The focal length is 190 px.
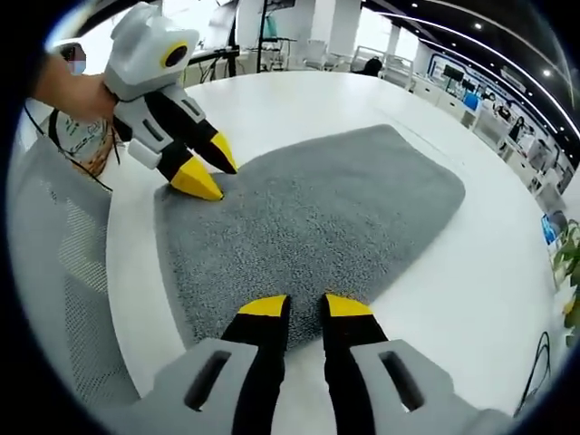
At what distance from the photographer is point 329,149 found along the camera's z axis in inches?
9.40

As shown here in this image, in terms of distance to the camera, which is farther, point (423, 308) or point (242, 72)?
point (242, 72)

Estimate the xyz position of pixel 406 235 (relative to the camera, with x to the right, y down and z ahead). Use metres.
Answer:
(0.100, 0.022, 0.161)

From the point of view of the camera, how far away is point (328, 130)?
0.972ft

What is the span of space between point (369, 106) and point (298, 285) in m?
0.476

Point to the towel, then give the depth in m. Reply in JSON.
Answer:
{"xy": [308, 227], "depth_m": 0.160}

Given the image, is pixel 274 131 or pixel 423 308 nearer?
pixel 423 308

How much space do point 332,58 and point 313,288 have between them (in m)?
3.920

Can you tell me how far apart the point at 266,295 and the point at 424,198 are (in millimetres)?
198

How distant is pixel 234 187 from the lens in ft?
0.610

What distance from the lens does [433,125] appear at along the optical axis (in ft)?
1.452

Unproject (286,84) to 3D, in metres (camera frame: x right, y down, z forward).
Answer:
(-0.039, -0.379, 0.479)

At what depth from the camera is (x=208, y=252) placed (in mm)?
137

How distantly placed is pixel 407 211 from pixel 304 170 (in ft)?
0.389

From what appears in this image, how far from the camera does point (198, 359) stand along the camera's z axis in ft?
0.149

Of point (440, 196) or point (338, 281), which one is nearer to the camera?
point (338, 281)

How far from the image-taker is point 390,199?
0.613ft

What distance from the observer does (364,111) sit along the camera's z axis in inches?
15.18
